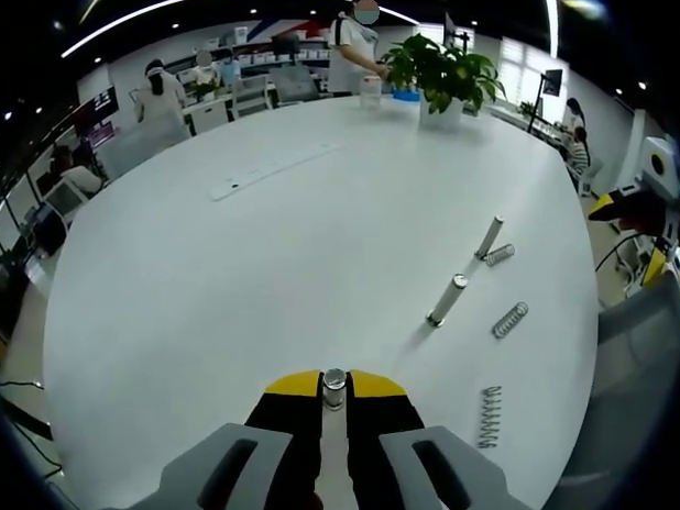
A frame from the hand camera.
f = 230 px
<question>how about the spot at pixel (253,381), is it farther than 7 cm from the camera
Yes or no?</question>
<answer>Yes.</answer>
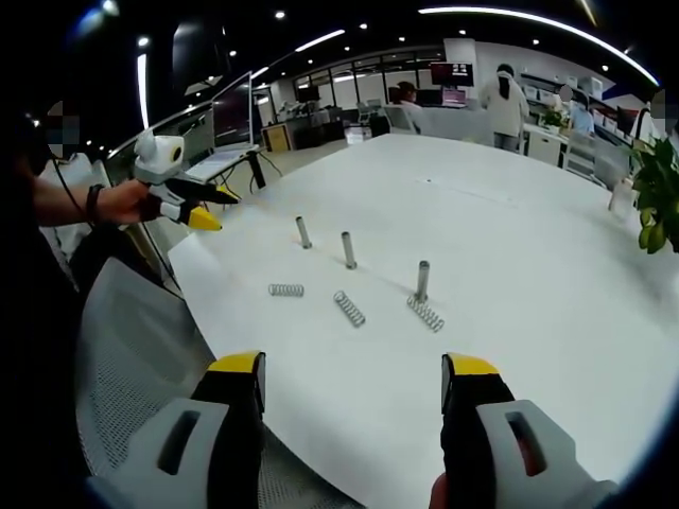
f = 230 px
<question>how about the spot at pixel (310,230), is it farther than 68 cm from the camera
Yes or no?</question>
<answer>No.</answer>
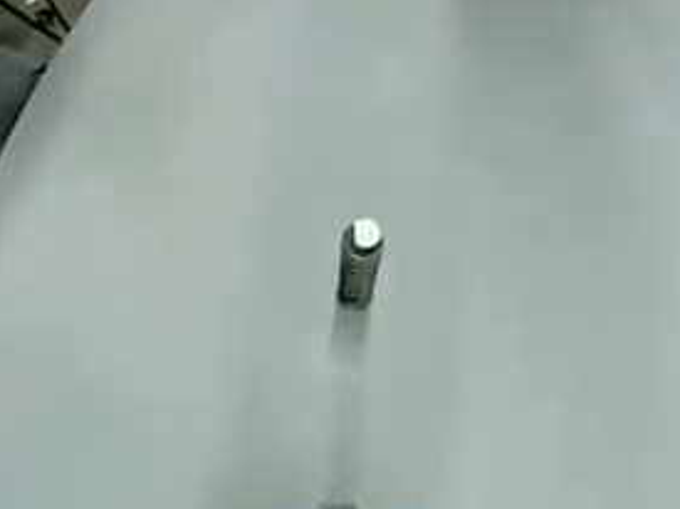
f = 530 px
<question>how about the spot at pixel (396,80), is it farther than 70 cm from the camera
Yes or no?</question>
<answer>No.</answer>
